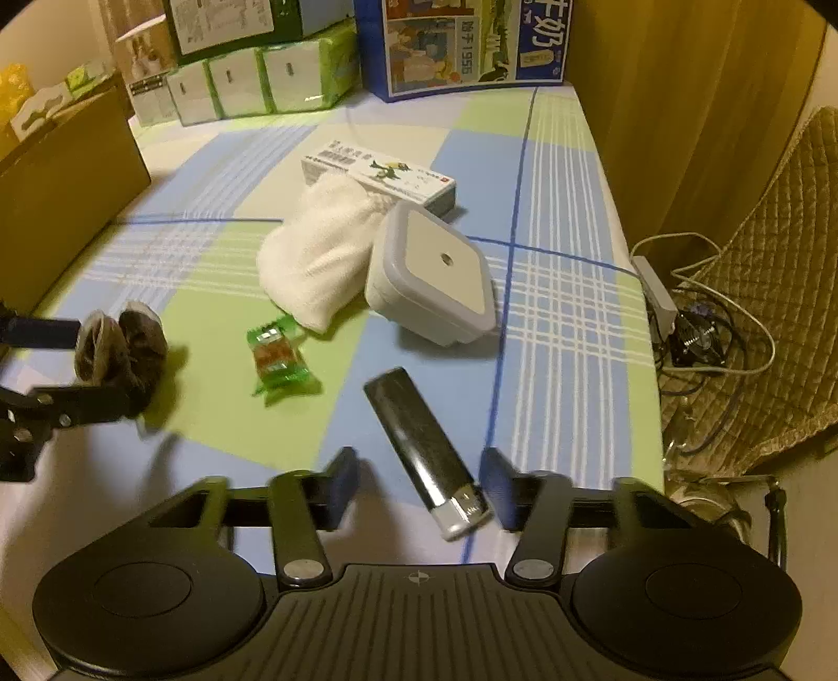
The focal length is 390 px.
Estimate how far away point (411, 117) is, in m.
0.369
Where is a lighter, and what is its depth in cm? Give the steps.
Position in the image: (404, 414)
Edge pixels: (403, 466), (449, 439)
Span in the image = sqrt((449 - 403)^2 + (466 - 439)^2) = 53 px
Physical span: about 2.3 cm
Distance = focal length * physical span / span in the image = 390 * 2.3 / 53 = 16.9 cm
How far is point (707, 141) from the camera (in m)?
0.478
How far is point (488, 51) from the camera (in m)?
0.376
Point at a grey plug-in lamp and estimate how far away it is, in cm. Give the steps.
Position in the image: (435, 273)
Edge pixels: (373, 241), (496, 325)
Span in the image = sqrt((496 - 373)^2 + (325 - 241)^2) = 149 px
Physical span: about 7.3 cm
Distance = focal length * physical span / span in the image = 390 * 7.3 / 149 = 19.1 cm
